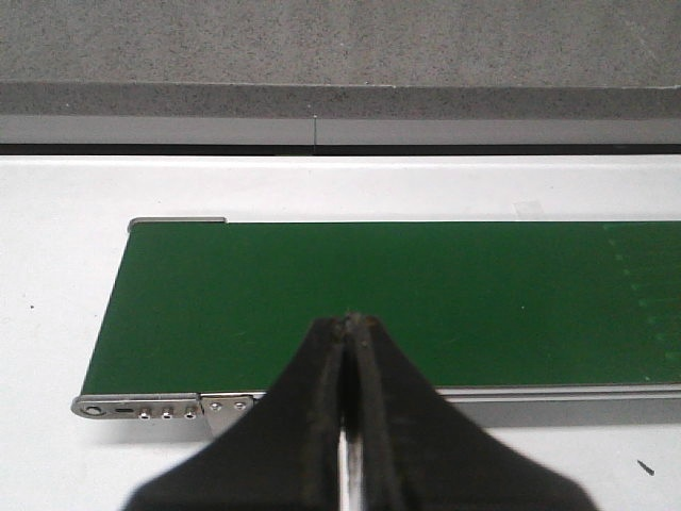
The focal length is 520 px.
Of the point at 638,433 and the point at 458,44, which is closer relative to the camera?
the point at 638,433

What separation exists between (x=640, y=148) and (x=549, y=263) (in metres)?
0.302

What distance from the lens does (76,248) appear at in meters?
0.499

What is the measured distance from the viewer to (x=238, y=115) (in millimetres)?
551

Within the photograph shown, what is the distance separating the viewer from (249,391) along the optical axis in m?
0.343

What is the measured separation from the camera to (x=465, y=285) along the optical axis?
40.6 centimetres

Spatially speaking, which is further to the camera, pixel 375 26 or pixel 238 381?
pixel 375 26

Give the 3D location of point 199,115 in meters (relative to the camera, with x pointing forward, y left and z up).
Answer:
(0.550, 0.148, 0.124)

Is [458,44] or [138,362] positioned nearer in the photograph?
[138,362]

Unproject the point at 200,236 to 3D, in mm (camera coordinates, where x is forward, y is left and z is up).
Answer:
(428, 115, -2)

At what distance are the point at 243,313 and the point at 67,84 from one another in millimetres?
312

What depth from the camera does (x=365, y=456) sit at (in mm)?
81

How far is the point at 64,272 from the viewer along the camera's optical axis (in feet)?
1.575

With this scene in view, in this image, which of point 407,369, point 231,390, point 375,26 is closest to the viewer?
point 407,369

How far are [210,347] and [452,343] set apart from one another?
169 millimetres

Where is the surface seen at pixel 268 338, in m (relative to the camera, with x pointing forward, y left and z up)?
(0.369, 0.051, -0.073)

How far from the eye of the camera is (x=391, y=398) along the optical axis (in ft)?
0.252

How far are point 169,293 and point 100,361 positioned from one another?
0.214ft

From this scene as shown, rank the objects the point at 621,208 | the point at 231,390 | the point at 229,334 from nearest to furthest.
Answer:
the point at 231,390
the point at 229,334
the point at 621,208

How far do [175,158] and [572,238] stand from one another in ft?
1.367

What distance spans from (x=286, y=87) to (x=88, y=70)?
7.78 inches

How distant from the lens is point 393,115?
0.560m

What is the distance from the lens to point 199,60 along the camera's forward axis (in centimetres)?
54.9
